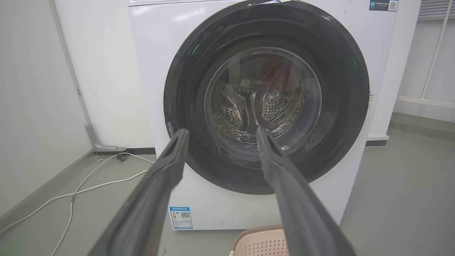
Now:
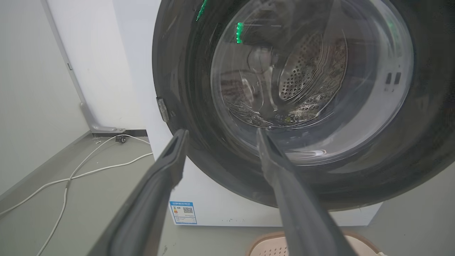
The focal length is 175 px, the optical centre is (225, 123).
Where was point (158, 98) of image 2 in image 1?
[167, 121]
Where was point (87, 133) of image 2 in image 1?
[90, 151]
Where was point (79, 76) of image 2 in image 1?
[86, 100]
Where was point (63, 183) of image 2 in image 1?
[68, 197]
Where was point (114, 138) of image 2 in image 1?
[115, 156]
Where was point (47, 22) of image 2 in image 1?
[63, 54]
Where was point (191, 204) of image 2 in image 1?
[188, 209]
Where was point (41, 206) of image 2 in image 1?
[48, 219]
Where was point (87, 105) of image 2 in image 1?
[92, 126]
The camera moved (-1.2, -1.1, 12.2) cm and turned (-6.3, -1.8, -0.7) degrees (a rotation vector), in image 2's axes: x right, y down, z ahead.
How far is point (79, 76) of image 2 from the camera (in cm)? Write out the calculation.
Same point in image 1: (86, 100)
Lens distortion: too large to triangulate
Estimated depth ~ 94.5 cm
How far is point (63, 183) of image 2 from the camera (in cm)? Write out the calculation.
Same point in image 1: (68, 197)
Lens distortion: too large to triangulate
Estimated depth ~ 78.9 cm
